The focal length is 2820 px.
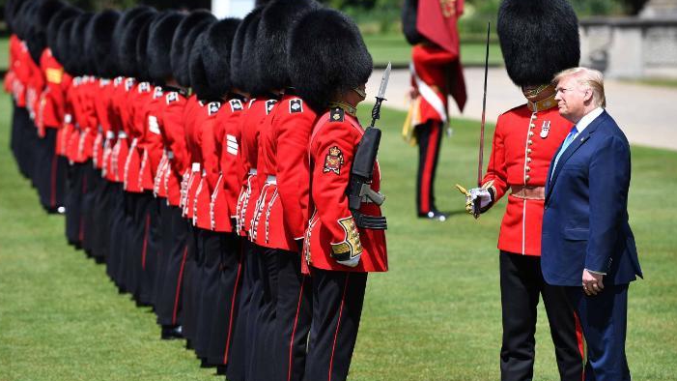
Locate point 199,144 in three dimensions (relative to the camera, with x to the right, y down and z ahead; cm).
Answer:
(-75, -25, 1512)

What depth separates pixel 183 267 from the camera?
1639cm

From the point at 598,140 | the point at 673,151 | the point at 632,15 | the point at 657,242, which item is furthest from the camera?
the point at 632,15

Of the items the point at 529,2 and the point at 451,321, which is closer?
the point at 529,2

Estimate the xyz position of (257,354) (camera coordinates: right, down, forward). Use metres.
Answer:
(-0.38, 0.77, 13.24)

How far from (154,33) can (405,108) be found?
29979 millimetres

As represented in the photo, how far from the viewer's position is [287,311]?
1277 centimetres

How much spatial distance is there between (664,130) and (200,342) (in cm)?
2385

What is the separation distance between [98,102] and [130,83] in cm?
173

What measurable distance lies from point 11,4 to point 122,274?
1783cm

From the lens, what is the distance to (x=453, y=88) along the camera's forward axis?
25638mm

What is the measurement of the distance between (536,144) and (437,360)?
3416 millimetres

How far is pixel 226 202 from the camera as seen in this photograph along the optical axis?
14563 mm

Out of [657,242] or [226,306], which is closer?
[226,306]

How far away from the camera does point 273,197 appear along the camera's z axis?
12.9 m

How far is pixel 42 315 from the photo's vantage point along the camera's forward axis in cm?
1819

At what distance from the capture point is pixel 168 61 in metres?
17.5

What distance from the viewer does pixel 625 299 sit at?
11.5 m

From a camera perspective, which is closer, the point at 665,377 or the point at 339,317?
the point at 339,317

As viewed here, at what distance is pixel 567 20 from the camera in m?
12.8

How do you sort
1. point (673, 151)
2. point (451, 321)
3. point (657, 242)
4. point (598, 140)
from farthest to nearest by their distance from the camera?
1. point (673, 151)
2. point (657, 242)
3. point (451, 321)
4. point (598, 140)

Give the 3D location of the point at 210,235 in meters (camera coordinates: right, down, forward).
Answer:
(-0.70, 0.24, 15.27)

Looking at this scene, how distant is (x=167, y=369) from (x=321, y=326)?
130 inches
